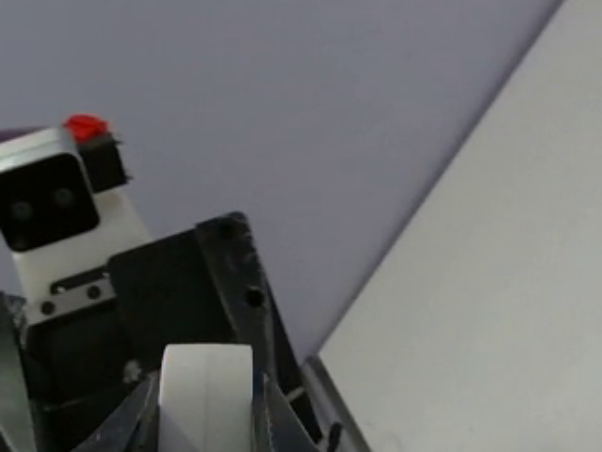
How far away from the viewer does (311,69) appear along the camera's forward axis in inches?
29.63

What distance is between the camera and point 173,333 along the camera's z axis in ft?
0.950

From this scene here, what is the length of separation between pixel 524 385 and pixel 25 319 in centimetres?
40.2

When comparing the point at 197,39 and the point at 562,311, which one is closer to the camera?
the point at 562,311

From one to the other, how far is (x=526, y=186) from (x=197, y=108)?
0.321m

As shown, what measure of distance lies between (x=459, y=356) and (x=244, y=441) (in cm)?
55.4

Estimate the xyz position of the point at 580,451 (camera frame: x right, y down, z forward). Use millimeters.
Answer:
(187, 151, 492)

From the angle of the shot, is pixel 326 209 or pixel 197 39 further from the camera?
pixel 326 209

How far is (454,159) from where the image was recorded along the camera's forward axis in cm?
81.2

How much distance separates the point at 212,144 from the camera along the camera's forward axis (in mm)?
753

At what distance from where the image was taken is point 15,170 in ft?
0.950

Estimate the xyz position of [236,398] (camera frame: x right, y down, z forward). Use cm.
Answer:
(-1.1, 2.9, 12.1)

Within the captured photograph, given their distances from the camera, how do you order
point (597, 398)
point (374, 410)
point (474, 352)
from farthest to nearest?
1. point (374, 410)
2. point (474, 352)
3. point (597, 398)

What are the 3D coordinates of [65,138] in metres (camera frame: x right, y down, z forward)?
(-0.097, -0.036, 0.300)

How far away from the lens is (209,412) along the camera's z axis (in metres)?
0.119

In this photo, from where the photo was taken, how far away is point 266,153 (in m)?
0.770

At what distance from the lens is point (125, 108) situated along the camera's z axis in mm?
721

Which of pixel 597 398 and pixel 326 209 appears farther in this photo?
pixel 326 209

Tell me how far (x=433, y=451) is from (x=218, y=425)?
1.744ft

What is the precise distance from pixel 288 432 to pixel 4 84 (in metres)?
0.668

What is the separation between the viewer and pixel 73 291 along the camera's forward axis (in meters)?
0.298

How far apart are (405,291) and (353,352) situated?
89mm

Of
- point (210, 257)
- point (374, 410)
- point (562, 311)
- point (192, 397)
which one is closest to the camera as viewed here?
point (192, 397)
